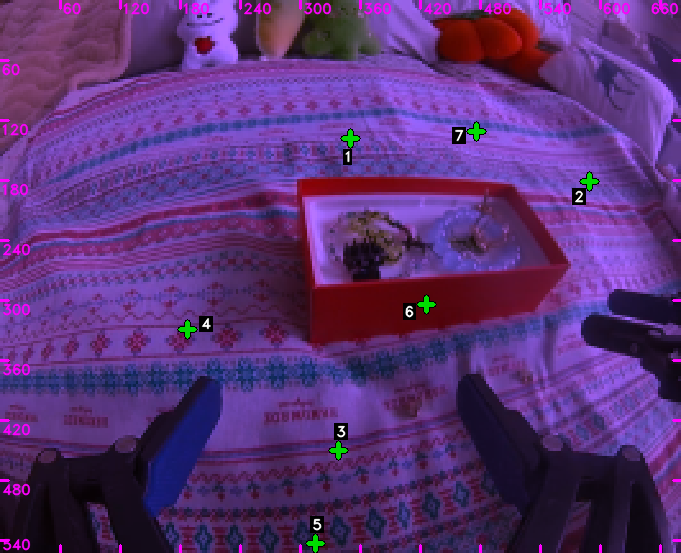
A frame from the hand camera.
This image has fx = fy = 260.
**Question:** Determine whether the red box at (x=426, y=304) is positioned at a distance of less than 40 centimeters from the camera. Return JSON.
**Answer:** {"value": true}

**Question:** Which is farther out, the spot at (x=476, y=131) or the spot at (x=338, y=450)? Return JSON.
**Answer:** {"value": "spot at (x=476, y=131)"}

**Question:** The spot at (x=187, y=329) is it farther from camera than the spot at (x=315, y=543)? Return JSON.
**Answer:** {"value": true}

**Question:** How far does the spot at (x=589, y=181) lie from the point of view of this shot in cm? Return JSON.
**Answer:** {"value_cm": 35.5}

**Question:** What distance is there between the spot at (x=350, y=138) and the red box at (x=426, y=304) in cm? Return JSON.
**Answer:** {"value_cm": 22.5}

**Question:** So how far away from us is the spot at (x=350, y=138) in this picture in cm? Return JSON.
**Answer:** {"value_cm": 31.6}

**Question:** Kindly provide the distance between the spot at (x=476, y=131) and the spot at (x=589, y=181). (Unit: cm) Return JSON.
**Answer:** {"value_cm": 20.8}

